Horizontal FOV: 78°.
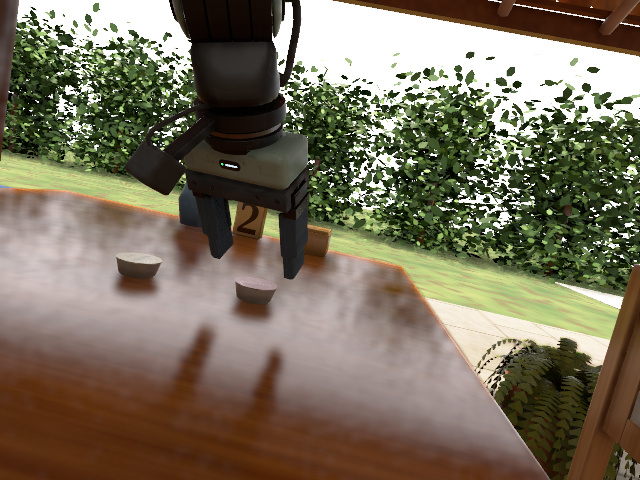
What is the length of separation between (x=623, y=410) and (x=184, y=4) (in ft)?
2.598

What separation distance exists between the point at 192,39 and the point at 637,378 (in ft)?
2.473

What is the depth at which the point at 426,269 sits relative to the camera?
6.924 meters

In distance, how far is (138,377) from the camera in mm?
223

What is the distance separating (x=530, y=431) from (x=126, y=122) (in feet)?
52.691

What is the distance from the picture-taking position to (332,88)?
40.337 feet

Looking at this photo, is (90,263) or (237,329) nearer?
(237,329)

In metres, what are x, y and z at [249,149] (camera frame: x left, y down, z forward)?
(0.053, -0.068, 0.294)

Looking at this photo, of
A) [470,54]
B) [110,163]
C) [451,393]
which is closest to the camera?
[451,393]

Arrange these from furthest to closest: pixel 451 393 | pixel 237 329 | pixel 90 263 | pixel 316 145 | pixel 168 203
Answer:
1. pixel 316 145
2. pixel 168 203
3. pixel 90 263
4. pixel 237 329
5. pixel 451 393

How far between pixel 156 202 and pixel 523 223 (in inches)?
372.50

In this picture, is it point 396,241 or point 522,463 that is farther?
point 396,241

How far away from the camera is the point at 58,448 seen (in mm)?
160

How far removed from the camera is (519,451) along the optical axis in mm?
232

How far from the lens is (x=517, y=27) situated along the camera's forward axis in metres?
2.447

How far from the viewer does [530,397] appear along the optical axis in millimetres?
1217

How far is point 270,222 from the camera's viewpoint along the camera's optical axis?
9231 mm

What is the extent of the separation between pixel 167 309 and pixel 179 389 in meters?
0.127

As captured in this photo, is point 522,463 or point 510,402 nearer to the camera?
point 522,463

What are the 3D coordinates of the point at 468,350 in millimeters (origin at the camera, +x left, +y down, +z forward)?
(-1087, 809, 2882)

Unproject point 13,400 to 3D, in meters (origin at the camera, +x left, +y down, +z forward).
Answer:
(0.142, 0.074, 0.182)

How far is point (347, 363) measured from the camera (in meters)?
0.303

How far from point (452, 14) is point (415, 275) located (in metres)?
4.059
